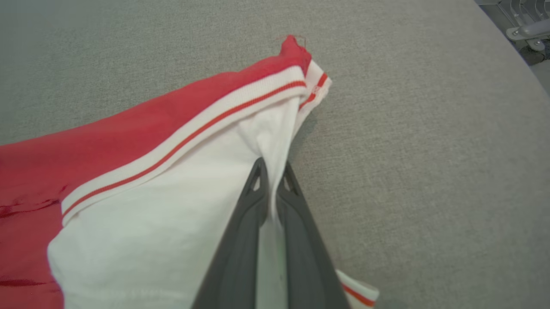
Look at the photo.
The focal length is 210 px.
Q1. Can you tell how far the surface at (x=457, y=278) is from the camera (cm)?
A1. 12.6cm.

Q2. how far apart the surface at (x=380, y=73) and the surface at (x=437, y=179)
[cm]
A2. roughly 9.5cm

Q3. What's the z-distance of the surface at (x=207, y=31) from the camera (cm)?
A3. The surface at (x=207, y=31) sits about 20.6cm away.

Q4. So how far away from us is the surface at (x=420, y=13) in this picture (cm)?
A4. Its depth is about 20.4cm.

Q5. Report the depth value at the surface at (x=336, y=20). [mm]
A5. Looks like 203mm.

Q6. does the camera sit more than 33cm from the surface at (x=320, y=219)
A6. No.

